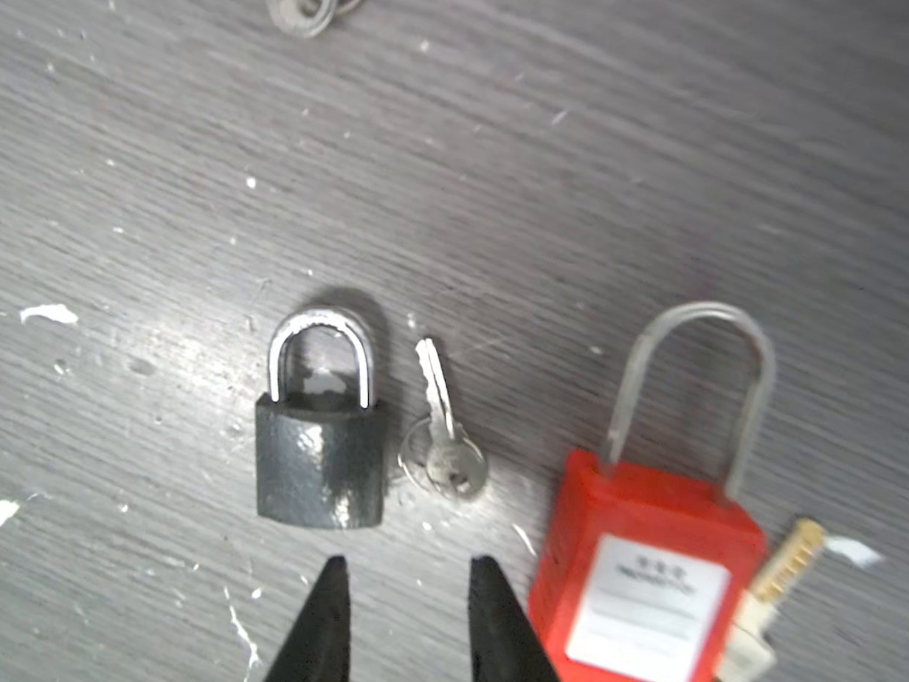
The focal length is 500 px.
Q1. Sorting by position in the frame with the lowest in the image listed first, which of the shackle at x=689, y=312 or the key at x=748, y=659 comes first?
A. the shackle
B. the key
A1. B.

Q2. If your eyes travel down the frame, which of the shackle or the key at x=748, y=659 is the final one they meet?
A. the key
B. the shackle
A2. A.

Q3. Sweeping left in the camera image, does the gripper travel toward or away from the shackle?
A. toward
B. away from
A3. B.

